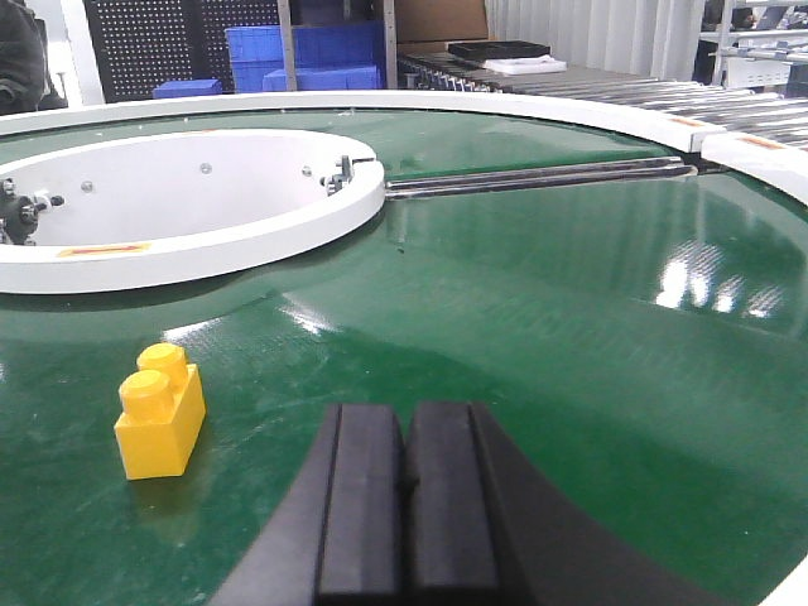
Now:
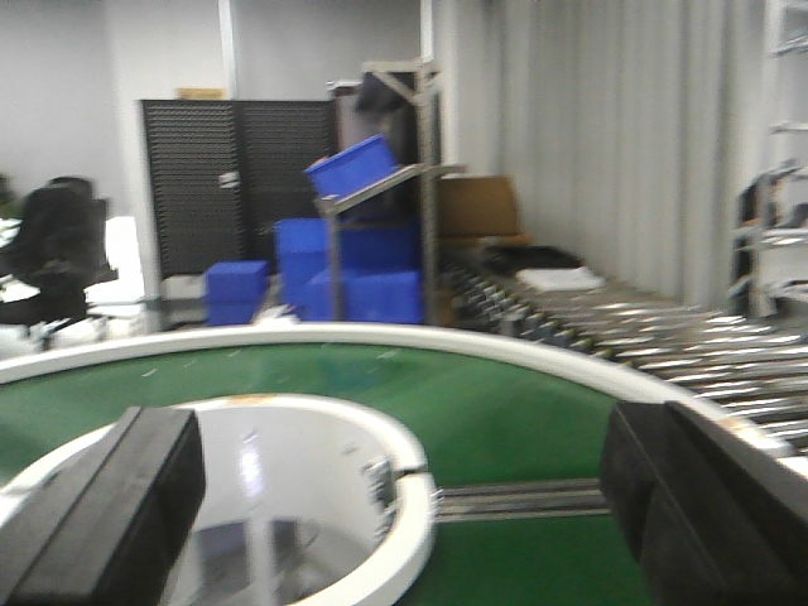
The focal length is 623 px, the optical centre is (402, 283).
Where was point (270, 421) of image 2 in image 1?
[226, 150]
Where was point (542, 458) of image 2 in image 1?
[496, 159]
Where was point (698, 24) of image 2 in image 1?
out of view
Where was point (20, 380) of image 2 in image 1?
out of view
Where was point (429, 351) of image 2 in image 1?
[389, 109]
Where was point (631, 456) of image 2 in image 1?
on the gripper
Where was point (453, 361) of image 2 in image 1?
[413, 113]
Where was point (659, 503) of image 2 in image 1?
on the gripper
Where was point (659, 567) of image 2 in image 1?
on the gripper
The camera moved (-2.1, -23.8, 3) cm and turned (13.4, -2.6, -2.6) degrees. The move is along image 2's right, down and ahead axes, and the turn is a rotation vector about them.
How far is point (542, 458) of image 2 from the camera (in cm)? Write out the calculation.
In image 1: (496, 159)
Lens distortion: small
With the camera's turn undone = (496, 159) rotated by (-13.4, 2.6, 2.6) degrees = (525, 311)
Parallax in y = 311 − 458 = -147 px
Pixels from centre = 311 − 283 = 28 px
Depth = (focal length × move down − pixels from centre × move ahead) ÷ parallax = (623 × (-23.8) − 28 × 3) ÷ (-147) = (-14827.4 − 84) ÷ (-147) = -14911.4 ÷ (-147) = 101.4 cm
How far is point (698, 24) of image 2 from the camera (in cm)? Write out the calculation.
In image 1: out of view, so can't triangulate
Depth ≈ 226.1 cm
